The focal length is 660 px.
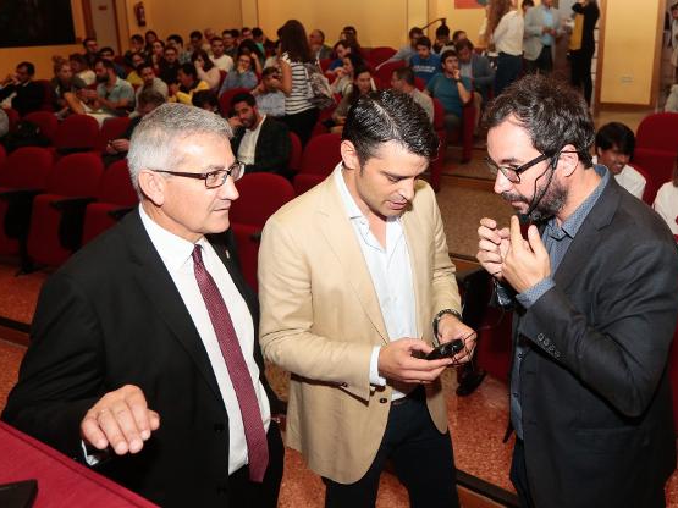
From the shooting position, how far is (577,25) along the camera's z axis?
31.5 feet

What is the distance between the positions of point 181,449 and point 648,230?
1149 millimetres

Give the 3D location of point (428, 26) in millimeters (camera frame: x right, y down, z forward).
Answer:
(1599, -4082, 11849)

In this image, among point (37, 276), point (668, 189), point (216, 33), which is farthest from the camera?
point (216, 33)

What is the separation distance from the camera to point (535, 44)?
9001 millimetres

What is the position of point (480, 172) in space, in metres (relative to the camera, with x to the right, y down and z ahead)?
(1.45, -0.83, 6.75)

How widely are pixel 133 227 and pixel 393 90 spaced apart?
2.33 ft

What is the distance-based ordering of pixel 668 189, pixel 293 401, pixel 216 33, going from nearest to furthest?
pixel 293 401
pixel 668 189
pixel 216 33

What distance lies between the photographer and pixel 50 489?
3.40 feet

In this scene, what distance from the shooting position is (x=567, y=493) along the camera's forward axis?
1578 millimetres

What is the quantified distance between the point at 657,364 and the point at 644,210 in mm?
350

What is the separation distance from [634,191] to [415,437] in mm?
2909

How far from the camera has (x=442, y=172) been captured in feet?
22.5

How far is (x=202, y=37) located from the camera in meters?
13.7

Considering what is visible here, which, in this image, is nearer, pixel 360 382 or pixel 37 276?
pixel 360 382

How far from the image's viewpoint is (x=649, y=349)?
4.44 feet

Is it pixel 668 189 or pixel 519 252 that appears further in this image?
pixel 668 189

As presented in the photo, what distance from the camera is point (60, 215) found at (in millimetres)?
4908

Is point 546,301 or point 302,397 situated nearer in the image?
point 546,301

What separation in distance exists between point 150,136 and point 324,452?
95cm

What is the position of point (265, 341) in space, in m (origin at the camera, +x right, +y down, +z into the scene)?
(-0.19, 0.22, 1.69)

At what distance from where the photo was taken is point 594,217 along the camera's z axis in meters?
1.47

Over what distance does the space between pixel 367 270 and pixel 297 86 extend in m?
4.97
